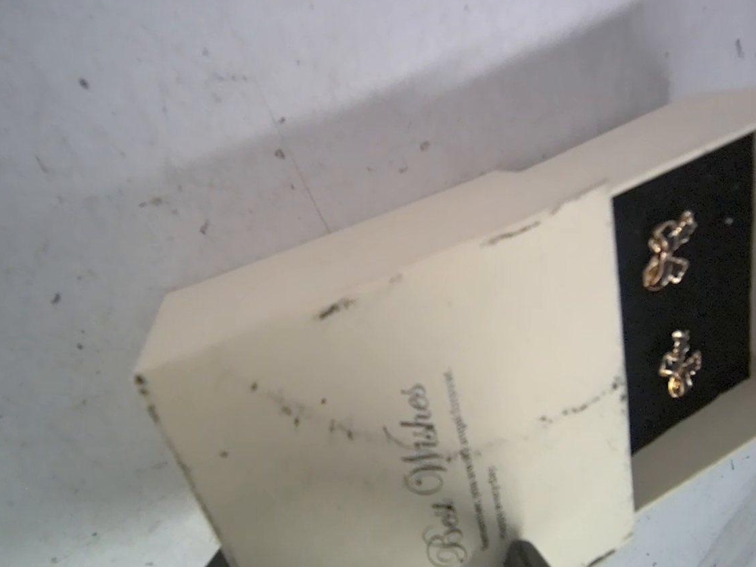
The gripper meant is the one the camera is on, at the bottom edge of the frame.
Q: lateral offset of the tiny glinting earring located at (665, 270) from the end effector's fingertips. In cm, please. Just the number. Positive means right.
7.0

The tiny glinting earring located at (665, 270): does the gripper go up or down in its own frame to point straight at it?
up

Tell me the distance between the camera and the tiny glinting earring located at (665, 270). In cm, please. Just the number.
10.3

